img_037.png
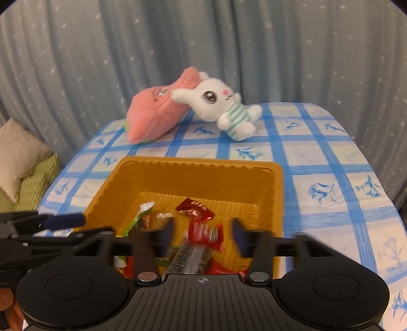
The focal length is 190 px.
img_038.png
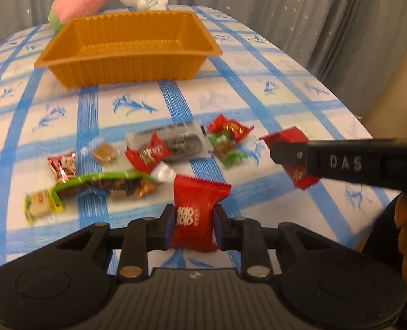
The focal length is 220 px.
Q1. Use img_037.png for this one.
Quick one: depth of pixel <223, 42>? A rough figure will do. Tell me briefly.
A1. Somewhere near 477 millimeters.

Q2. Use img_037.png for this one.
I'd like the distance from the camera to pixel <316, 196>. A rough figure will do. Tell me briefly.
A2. Approximately 274 millimeters.

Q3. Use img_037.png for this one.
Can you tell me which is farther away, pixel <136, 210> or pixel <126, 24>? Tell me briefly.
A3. Pixel <126, 24> is farther.

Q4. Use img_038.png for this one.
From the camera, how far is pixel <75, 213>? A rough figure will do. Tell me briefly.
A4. The depth is 174 millimeters.

